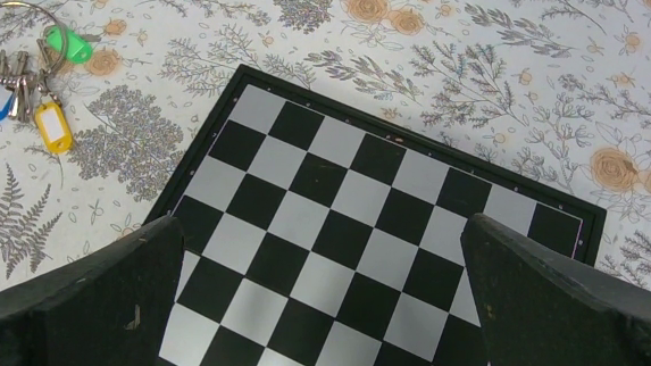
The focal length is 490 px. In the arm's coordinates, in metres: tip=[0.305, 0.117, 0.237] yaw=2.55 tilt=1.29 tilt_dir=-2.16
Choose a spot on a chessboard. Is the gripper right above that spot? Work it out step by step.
Chessboard: pixel (322, 340)
Spot straight below the gripper: (325, 311)
Error right in the image ~ -0.003 m
Error up in the image ~ -0.019 m
Image right, in the arm's axes = (cos(yaw), sin(yaw)) = (cos(2.55), sin(2.55)) = (-0.830, 0.558)
Image up, in the arm's axes = (-sin(yaw), cos(yaw)) = (-0.558, -0.830)
Move = error right * image right + error up * image up = -0.003 * (-0.830, 0.558) + (-0.019) * (-0.558, -0.830) = (0.013, 0.014) m
Goal = tip + move = (0.305, 0.117) + (0.013, 0.014) = (0.318, 0.131) m
Distance to move = sqrt(0.013**2 + 0.014**2) = 0.019 m
Lined up (within 0.02 m)? 0.019 < 0.02, so yes
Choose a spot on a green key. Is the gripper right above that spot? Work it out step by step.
Green key: pixel (77, 46)
Spot straight below the gripper: (325, 311)
Error right in the image ~ -0.227 m
Error up in the image ~ 0.235 m
Image right, in the arm's axes = (cos(yaw), sin(yaw)) = (cos(2.55), sin(2.55)) = (-0.830, 0.558)
Image up, in the arm's axes = (-sin(yaw), cos(yaw)) = (-0.558, -0.830)
Move = error right * image right + error up * image up = -0.227 * (-0.830, 0.558) + 0.235 * (-0.558, -0.830) = (0.057, -0.322) m
Goal = tip + move = (0.305, 0.117) + (0.057, -0.322) = (0.362, -0.205) m
Distance to move = sqrt(0.057**2 + (-0.322)**2) = 0.327 m
Lined up (within 0.02 m)? 0.327 >= 0.02, so no
